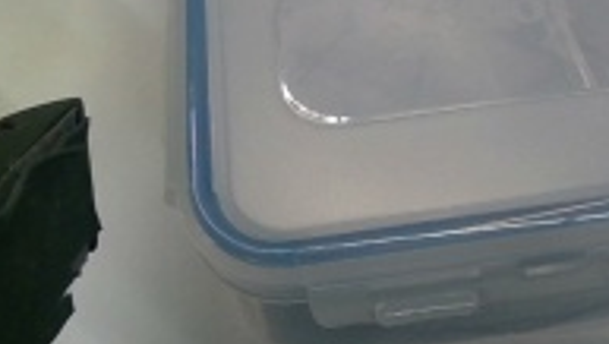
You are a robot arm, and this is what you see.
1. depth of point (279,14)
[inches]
5.9
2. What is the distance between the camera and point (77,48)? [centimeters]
23.8
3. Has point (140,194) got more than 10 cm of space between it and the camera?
Yes
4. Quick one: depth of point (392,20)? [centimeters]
14.8
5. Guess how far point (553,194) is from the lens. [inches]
5.0
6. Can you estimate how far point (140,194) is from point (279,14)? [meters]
0.083
